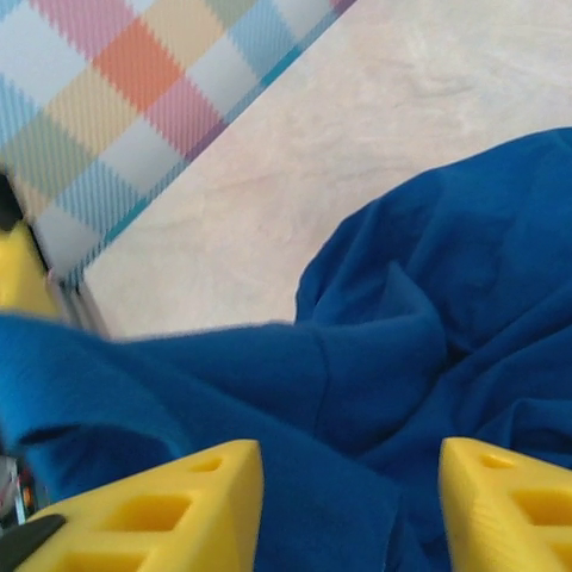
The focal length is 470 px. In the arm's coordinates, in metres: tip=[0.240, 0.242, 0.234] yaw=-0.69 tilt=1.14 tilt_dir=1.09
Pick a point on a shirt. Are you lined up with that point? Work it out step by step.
Shirt: at (539, 298)
Where the gripper would land if lowered straight down: (517, 567)
Offset right in the picture ≈ 0.049 m
Offset up in the picture ≈ 0.140 m
Picture right, in the arm's axes = (cos(yaw), sin(yaw)) = (cos(-0.69), sin(-0.69)) = (0.771, -0.637)
Picture up, in the arm's axes = (-sin(yaw), cos(yaw)) = (0.637, 0.771)
Move = offset right · picture right + offset up · picture up = 0.049 · (0.771, -0.637) + 0.140 · (0.637, 0.771) = (0.127, 0.077) m
Target = tip + move = (0.240, 0.242) + (0.127, 0.077) = (0.367, 0.319) m
Distance to move = √(0.127² + 0.077²) = 0.149 m
Lined up (within 0.02 m)? 0.149 ≥ 0.02, so no
